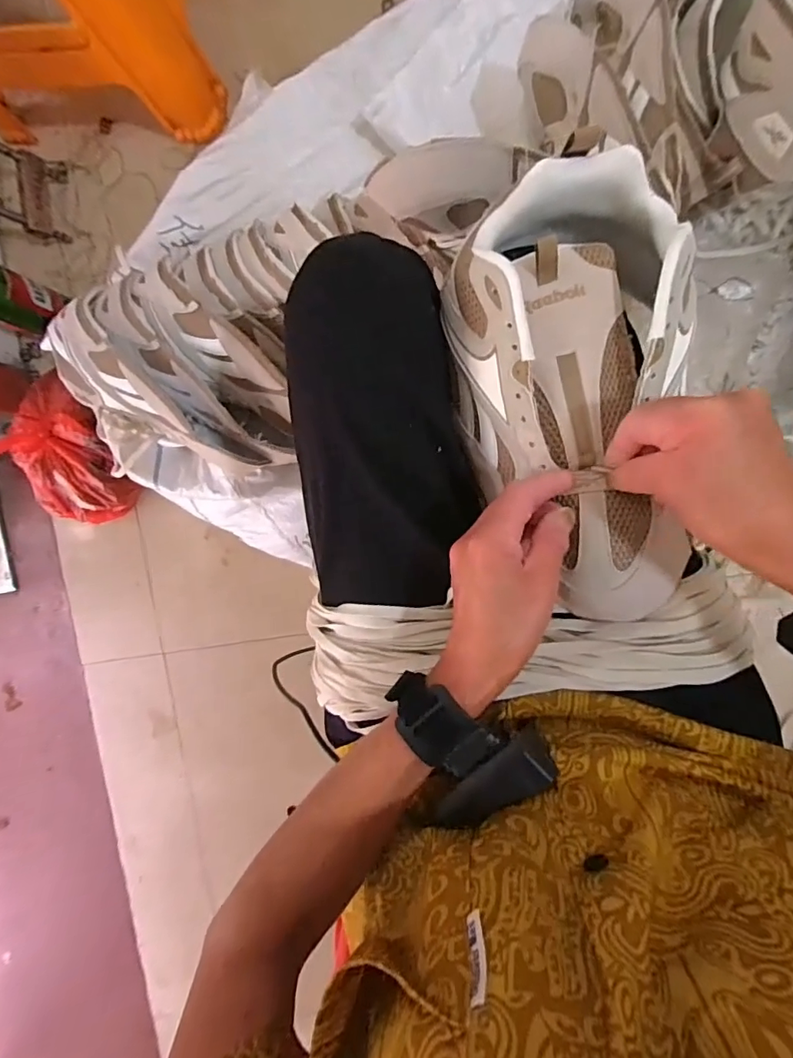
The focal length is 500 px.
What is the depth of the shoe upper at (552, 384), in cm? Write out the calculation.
Edge pixels: (592, 154), (592, 620)
True span ≈ 28.3 cm
Span in pixels = 620 − 154 = 466 px
Depth = focal length × true span / span in pixels = 500 × 28.3 / 466 = 30.4 cm
